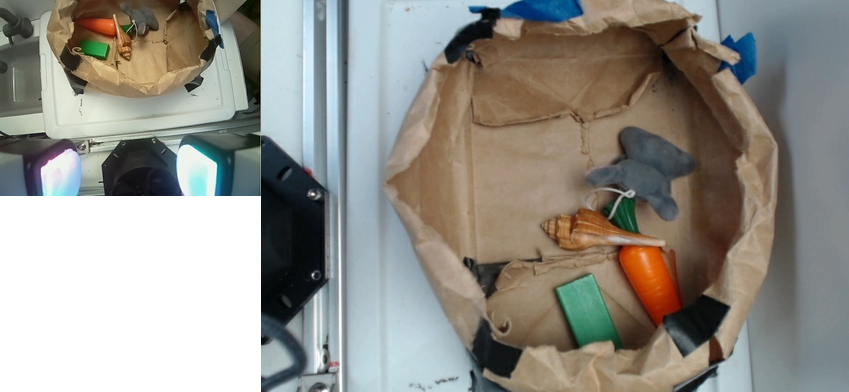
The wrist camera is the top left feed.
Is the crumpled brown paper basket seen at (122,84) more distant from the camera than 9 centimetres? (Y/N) Y
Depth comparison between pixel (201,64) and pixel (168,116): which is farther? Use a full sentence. Of the pair pixel (201,64) and pixel (168,116), the one farther out is pixel (168,116).
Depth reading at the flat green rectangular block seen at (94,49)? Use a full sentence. Looking through the camera, the flat green rectangular block seen at (94,49) is about 27.1 centimetres away.
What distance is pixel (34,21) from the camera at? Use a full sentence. From the viewpoint of this photo, pixel (34,21) is 31.2 centimetres away.
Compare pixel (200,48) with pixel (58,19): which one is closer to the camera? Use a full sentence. Of pixel (200,48) and pixel (58,19), the camera is closer to pixel (58,19).
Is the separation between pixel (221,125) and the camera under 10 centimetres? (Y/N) N
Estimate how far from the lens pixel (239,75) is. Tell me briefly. The depth of pixel (239,75) is 27.6 centimetres.
